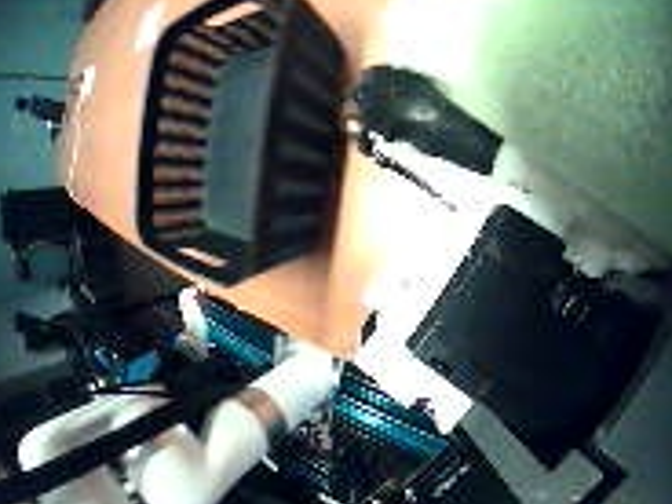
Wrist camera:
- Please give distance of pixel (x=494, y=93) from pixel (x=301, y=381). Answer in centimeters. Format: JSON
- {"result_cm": 46.2}
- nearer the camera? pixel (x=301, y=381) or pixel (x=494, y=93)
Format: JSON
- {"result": "pixel (x=494, y=93)"}
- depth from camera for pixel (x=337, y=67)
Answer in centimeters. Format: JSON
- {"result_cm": 31.9}
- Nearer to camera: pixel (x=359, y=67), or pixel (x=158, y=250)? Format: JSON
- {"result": "pixel (x=359, y=67)"}
